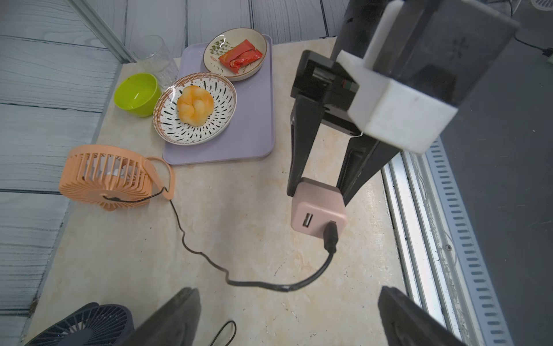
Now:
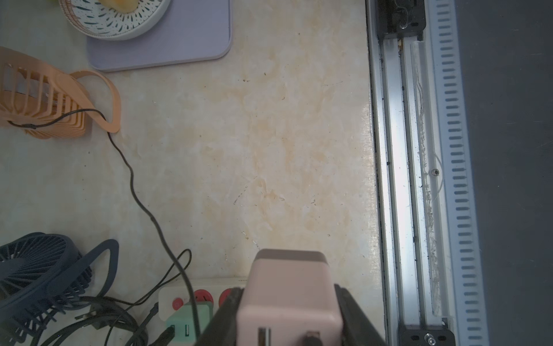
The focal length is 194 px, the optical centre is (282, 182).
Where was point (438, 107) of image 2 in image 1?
[439, 194]
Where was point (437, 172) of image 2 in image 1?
[450, 247]
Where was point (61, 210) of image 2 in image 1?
[118, 280]
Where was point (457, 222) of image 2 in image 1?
[478, 293]
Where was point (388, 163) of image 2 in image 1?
[406, 239]
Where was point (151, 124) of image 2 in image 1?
[206, 204]
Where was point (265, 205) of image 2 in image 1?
[303, 277]
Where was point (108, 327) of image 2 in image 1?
out of view
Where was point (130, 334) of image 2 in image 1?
out of view
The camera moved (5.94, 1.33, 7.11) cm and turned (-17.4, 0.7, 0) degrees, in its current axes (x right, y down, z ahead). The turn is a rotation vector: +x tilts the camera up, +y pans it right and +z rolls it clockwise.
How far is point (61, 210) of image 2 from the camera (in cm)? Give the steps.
Same point in image 1: (118, 280)
Lens distortion: small, but non-square pixels can throw off triangulation
Estimated depth ≈ 33.2 cm
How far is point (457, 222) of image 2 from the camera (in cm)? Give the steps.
Same point in image 1: (478, 293)
Lens distortion: small, but non-square pixels can throw off triangulation
Estimated depth ≈ 27.7 cm
